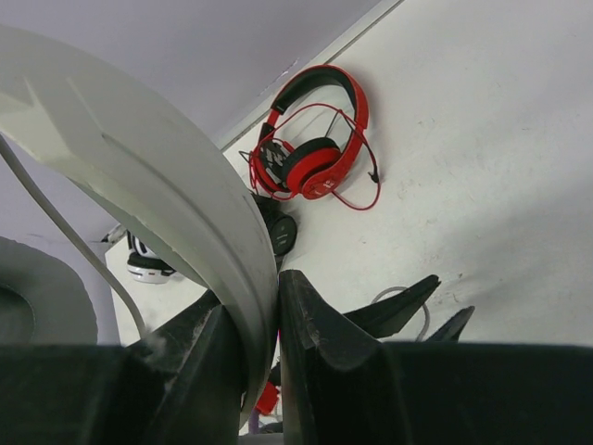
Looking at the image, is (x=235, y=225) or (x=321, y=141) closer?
(x=235, y=225)

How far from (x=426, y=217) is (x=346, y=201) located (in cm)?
11.9

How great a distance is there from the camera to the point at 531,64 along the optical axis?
45.7 centimetres

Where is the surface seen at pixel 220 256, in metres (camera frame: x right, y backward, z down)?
(-0.017, -0.091, 0.008)

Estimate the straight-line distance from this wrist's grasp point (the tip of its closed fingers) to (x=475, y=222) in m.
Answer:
0.399

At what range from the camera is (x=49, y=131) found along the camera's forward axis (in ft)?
0.230

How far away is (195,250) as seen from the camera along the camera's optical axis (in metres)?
0.086

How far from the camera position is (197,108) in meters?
0.670

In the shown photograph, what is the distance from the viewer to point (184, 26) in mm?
509

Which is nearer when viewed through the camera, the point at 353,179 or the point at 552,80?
the point at 552,80

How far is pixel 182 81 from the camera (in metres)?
0.599

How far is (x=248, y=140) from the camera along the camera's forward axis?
0.724 m

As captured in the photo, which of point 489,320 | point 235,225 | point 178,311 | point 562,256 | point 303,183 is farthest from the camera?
point 178,311

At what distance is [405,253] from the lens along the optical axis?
530 millimetres

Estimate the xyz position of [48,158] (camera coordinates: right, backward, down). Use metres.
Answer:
(-0.045, -0.070, -0.012)

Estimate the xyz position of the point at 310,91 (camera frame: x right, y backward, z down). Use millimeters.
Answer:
(22, -630, -205)

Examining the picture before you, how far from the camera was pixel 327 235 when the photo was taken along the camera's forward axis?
606mm

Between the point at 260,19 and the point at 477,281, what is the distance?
435 mm

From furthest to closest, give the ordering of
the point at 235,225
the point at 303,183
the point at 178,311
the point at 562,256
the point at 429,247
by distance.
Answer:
the point at 178,311 > the point at 303,183 > the point at 429,247 > the point at 562,256 > the point at 235,225

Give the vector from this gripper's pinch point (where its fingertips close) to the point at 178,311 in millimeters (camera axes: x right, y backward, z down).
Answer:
(-230, -664, 164)

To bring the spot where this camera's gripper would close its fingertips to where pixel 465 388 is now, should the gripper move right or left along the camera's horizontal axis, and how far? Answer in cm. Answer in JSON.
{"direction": "right", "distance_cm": 2.6}

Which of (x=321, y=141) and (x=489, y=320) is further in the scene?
(x=321, y=141)

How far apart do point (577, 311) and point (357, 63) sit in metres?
0.415

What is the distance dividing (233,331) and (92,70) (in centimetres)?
6.3

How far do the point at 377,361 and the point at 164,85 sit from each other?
0.633 metres

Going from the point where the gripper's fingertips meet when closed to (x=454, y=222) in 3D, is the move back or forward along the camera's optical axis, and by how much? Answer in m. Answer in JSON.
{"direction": "forward", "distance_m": 0.347}

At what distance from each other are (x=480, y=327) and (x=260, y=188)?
354 millimetres
